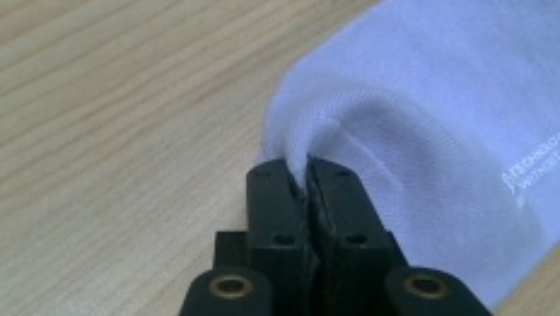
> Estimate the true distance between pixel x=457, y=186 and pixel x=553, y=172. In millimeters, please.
~47 millimeters.
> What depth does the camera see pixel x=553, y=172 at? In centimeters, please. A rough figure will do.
~16 centimeters.
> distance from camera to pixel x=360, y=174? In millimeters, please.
~128 millimeters.
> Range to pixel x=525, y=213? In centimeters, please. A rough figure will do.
~15 centimeters.
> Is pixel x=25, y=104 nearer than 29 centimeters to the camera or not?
Yes.
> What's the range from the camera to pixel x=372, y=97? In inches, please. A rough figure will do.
~5 inches.
